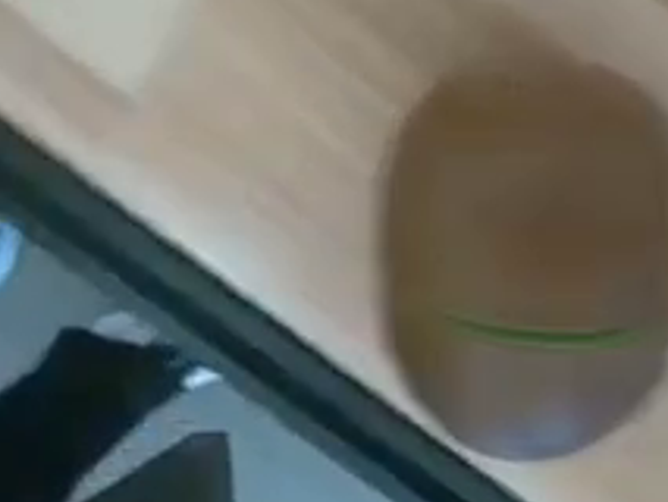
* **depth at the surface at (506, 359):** 15 cm
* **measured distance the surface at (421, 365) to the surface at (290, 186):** 5 cm
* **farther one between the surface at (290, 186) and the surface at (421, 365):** the surface at (290, 186)
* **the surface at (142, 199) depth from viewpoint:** 21 cm
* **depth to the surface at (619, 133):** 15 cm
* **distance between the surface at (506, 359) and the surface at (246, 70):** 8 cm
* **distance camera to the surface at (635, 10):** 17 cm
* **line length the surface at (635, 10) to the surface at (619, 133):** 3 cm
